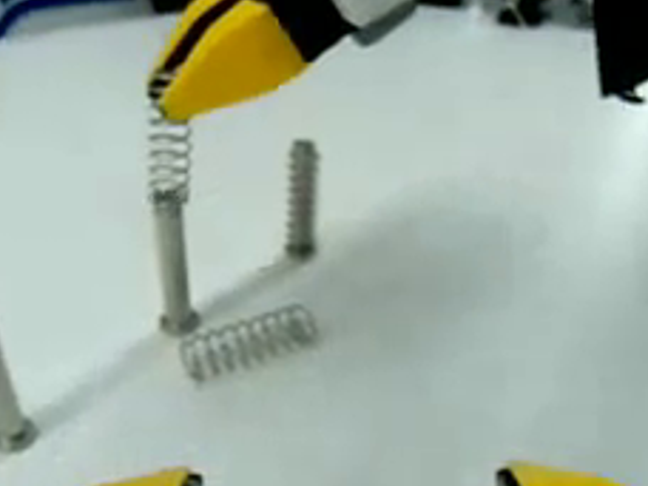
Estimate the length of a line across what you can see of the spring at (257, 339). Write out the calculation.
Physical span: about 5.4 cm
Edges: (182, 362), (313, 323)
Apparent span = sqrt((313 - 182)^2 + (362 - 323)^2) = 137 px
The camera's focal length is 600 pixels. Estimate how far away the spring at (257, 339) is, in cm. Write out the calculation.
Depth = focal length * physical span / apparent span = 600 * 5.4 / 137 = 23.6 cm
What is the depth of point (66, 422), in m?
0.18
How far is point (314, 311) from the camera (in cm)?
25.7
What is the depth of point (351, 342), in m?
0.24
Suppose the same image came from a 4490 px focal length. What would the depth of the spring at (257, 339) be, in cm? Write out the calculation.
Depth = focal length * physical span / apparent span = 4490 * 5.4 / 137 = 177.0 cm
